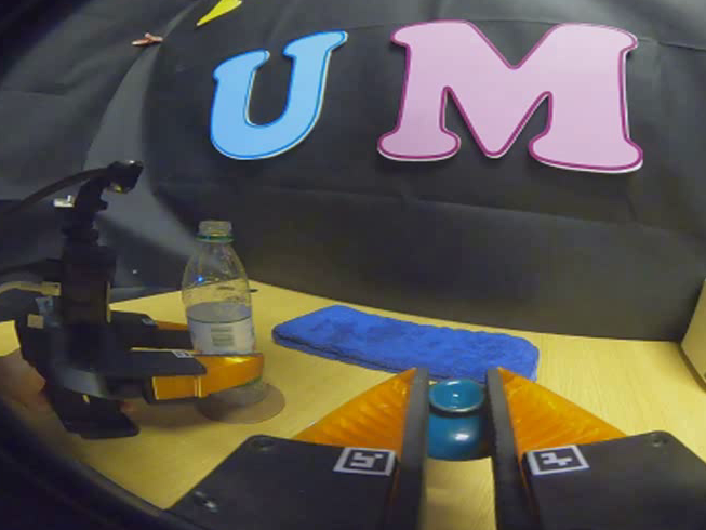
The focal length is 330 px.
Give me the range from the camera to the lid at pixel (x=455, y=422).
4.3 in

I want to know how far pixel (x=294, y=264) is from the camera.
25.7 in

camera to pixel (x=308, y=211) longer than camera to pixel (x=500, y=217)? (Y/N)
Y

Checking: how far is pixel (x=527, y=215) from my camera right now?
15.9 in

Need the closer of pixel (x=456, y=335) and pixel (x=613, y=150) to the camera.
pixel (x=613, y=150)

Depth to pixel (x=662, y=171), please.
10.8 in

